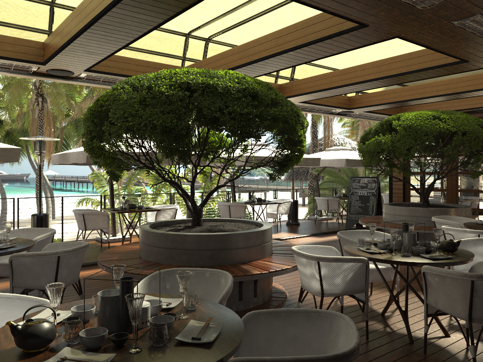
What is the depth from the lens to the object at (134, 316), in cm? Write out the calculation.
Opposite edges: (135, 293), (131, 353)
True size parallel to the image plane ~ 25.2 cm
Size in pixels = sqrt((135 - 131)**2 + (353 - 293)**2) = 60 px
Focal length ~ 420 px
Depth = focal length * true size / size in pixels = 420 * 25.2 / 60 = 176.4 cm
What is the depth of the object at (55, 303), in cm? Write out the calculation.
Opposite edges: (59, 282), (56, 336)
True size parallel to the image plane ~ 24.9 cm
Size in pixels = sqrt((59 - 56)**2 + (336 - 282)**2) = 54 px
Depth = focal length * true size / size in pixels = 420 * 24.9 / 54 = 193.7 cm
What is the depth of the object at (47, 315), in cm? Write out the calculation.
Opposite edges: (18, 323), (71, 311)
True size parallel to the image plane ~ 26.5 cm
Size in pixels = sqrt((71 - 18)**2 + (323 - 311)**2) = 54 px
Depth = focal length * true size / size in pixels = 420 * 26.5 / 54 = 206.1 cm
